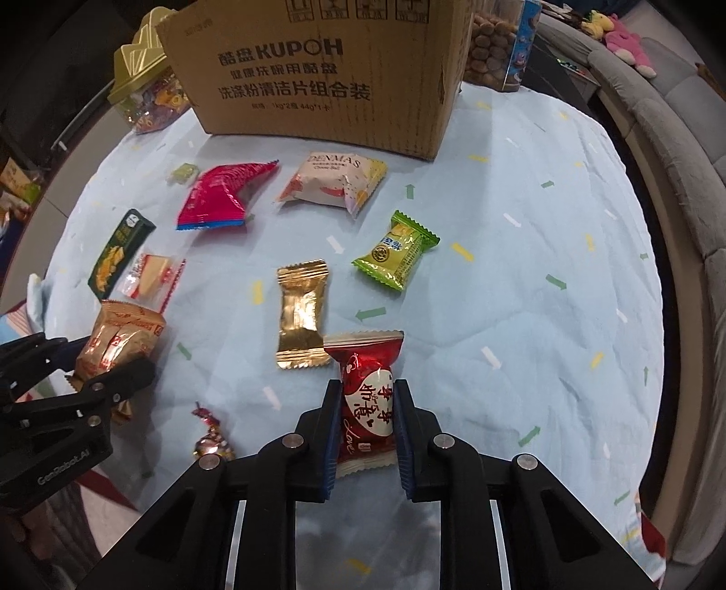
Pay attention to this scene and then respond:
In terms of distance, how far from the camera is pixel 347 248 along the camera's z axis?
0.163 meters

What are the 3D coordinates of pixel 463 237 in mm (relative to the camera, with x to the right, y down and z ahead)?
(60, -46, 161)

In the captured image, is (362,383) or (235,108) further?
(235,108)

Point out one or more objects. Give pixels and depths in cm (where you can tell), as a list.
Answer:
- gold candy (301, 313): 14.3 cm
- red heart-printed candy packet (367, 400): 10.1 cm
- green candy (397, 257): 14.7 cm
- grey sofa (680, 159)
- light-blue cloth (522, 272): 15.2 cm

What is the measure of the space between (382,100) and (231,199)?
4.53 inches

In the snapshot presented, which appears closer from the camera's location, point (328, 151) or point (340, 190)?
point (340, 190)

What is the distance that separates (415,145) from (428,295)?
11.2 cm

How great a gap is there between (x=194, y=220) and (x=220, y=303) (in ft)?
0.201

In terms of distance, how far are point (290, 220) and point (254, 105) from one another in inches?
4.54

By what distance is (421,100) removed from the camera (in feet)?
0.433

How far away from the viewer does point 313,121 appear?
6.91 inches

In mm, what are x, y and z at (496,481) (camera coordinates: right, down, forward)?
(35, 47, 61)

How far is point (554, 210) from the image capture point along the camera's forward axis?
16.6cm

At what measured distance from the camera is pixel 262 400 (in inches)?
5.39

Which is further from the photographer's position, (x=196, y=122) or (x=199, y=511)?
(x=196, y=122)

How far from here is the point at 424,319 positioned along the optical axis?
0.481 feet

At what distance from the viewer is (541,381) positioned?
13.1 cm

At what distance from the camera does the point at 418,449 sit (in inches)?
2.80
